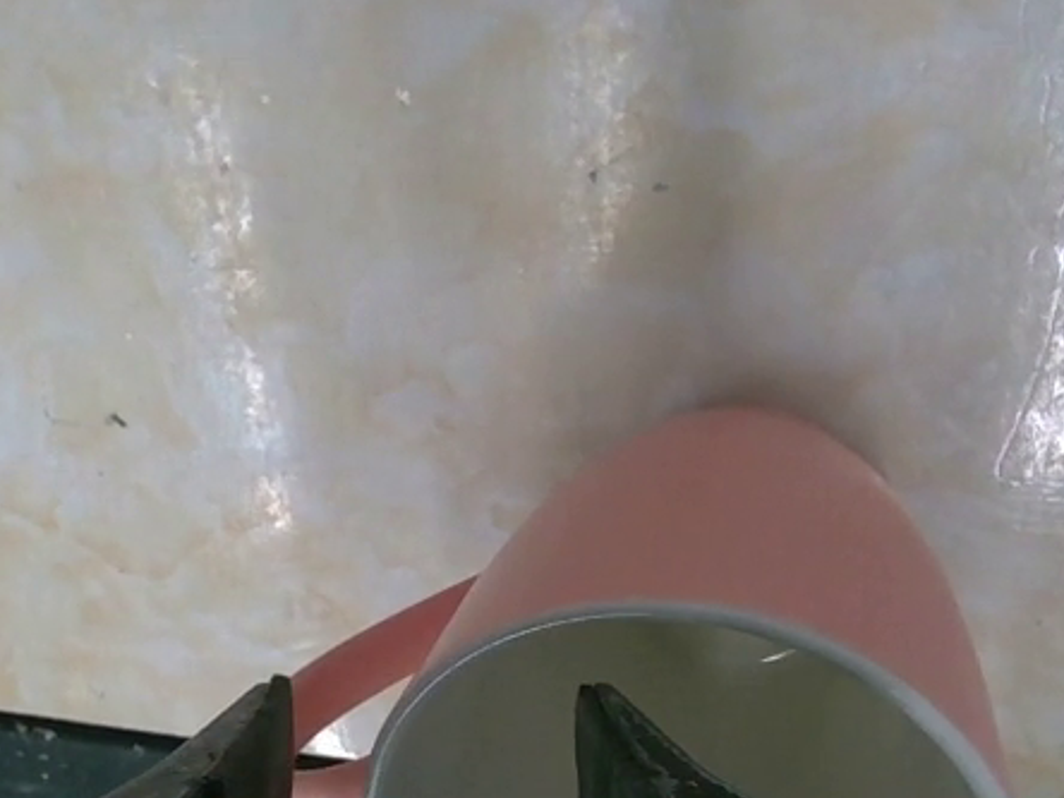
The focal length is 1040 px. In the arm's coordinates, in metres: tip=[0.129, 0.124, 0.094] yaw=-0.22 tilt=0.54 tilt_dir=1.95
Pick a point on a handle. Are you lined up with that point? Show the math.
Handle: pixel (367, 679)
Spot straight below the gripper: (433, 696)
Offset right in the picture ≈ -0.020 m
Offset up in the picture ≈ -0.014 m
Picture right, in the arm's axes = (cos(yaw), sin(yaw)) = (cos(-0.22), sin(-0.22)) = (0.976, -0.218)
Picture up, in the arm's axes = (-sin(yaw), cos(yaw)) = (0.218, 0.976)
Move = offset right × picture right + offset up × picture up = -0.020 × (0.976, -0.218) + (-0.014) × (0.218, 0.976) = (-0.023, -0.009) m
New position = tip + move = (0.129, 0.124) + (-0.023, -0.009) = (0.106, 0.115) m
Distance to move = √((-0.023)² + (-0.009)²) = 0.025 m
Lined up (within 0.02 m)? 0.025 ≥ 0.02, so no
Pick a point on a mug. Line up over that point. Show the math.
Mug: pixel (739, 547)
Spot straight below the gripper: (433, 696)
Offset right in the picture ≈ 0.039 m
Offset up in the picture ≈ 0.028 m
Picture right, in the arm's axes = (cos(yaw), sin(yaw)) = (cos(-0.22), sin(-0.22)) = (0.976, -0.218)
Picture up, in the arm's axes = (-sin(yaw), cos(yaw)) = (0.218, 0.976)
Move = offset right × picture right + offset up × picture up = 0.039 × (0.976, -0.218) + 0.028 × (0.218, 0.976) = (0.044, 0.019) m
New position = tip + move = (0.129, 0.124) + (0.044, 0.019) = (0.173, 0.143) m
Distance to move = √(0.044² + 0.019²) = 0.048 m
Lined up to begin with (within 0.02 m)? 0.048 ≥ 0.02, so no
